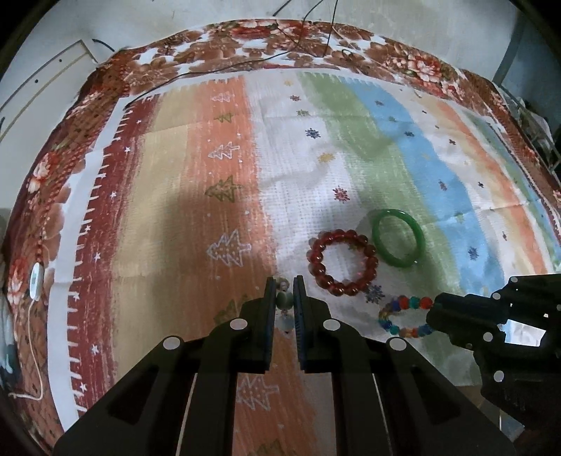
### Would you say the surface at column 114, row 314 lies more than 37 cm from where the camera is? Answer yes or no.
No

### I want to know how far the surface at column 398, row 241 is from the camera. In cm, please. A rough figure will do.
Roughly 22 cm

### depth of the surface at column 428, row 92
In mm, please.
Roughly 483 mm

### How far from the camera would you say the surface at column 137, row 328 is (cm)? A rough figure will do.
Roughly 16 cm

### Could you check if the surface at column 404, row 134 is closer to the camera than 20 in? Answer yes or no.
Yes

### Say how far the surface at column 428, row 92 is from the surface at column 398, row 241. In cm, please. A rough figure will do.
Roughly 65 cm

